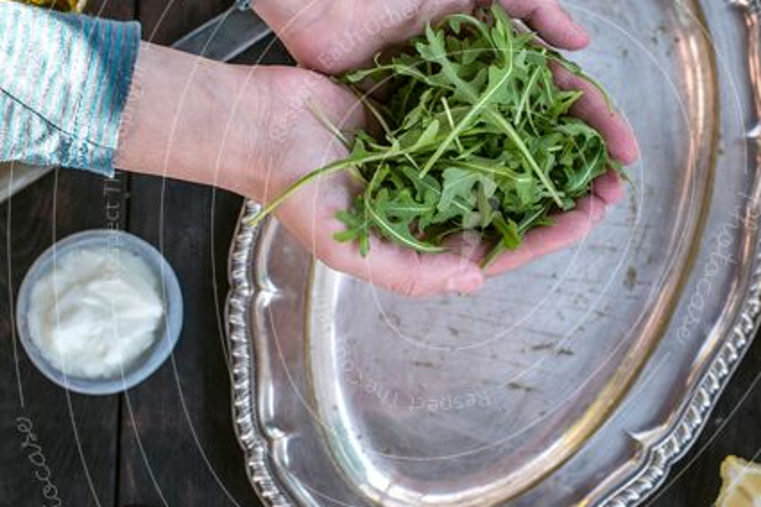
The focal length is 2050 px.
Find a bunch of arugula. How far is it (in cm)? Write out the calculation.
Location: (464, 138)
Endpoints: (260, 214), (579, 92)
Span in the image = sqrt((579 - 260)^2 + (214 - 92)^2) = 342 px
True span ≈ 13.1 cm
Depth = focal length * true span / span in the image = 2050 * 13.1 / 342 = 78.5 cm
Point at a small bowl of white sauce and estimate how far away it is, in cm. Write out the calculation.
Location: (99, 312)
Endpoints: (31, 359), (169, 266)
Span in the image = sqrt((169 - 31)^2 + (359 - 266)^2) = 166 px
True span ≈ 7.1 cm
Depth = focal length * true span / span in the image = 2050 * 7.1 / 166 = 87.7 cm
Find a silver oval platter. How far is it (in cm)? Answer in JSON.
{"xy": [572, 325], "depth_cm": 89.1}
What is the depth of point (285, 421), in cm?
87.3
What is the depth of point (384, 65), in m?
0.820
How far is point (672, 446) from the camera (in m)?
0.873
